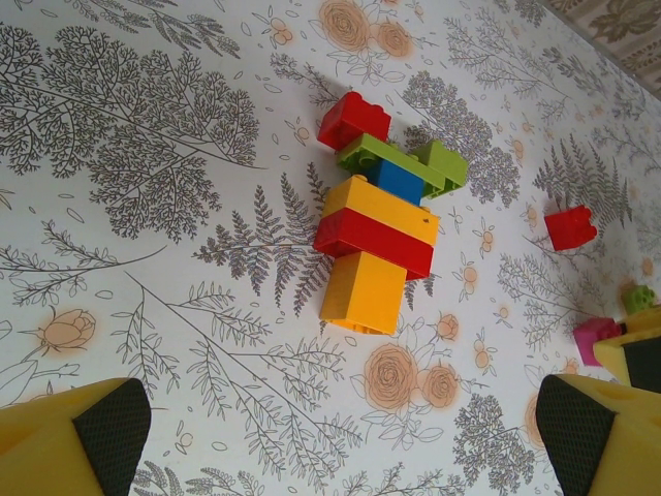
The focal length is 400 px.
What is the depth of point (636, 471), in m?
0.065
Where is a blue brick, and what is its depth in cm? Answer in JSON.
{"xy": [386, 176], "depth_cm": 23.5}
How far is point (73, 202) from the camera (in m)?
0.185
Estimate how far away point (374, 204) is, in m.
0.226
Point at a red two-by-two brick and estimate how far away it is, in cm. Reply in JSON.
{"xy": [345, 233], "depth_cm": 21.5}
